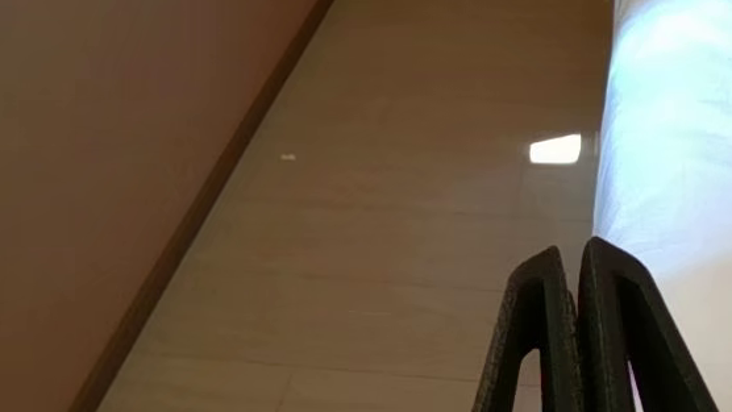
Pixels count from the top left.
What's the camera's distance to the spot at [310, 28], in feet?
7 feet, roughly.
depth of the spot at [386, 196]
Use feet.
It's 6 feet away.
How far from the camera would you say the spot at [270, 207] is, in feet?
6 feet from the camera.
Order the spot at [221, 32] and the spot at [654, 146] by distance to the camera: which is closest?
I'd say the spot at [654, 146].
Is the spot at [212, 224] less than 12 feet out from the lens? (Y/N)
Y
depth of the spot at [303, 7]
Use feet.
Roughly 7 feet from the viewpoint.
